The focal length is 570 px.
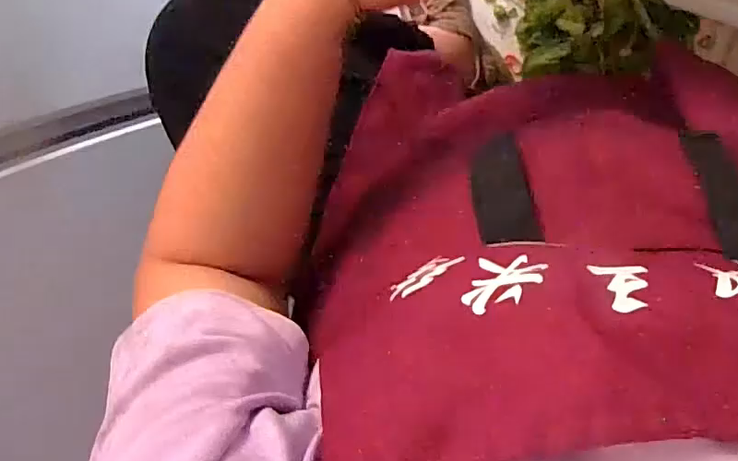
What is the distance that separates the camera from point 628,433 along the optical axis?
149 millimetres

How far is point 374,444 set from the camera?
173 millimetres

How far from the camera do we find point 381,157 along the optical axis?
41.9 cm

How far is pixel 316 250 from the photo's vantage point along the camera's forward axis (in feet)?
1.072
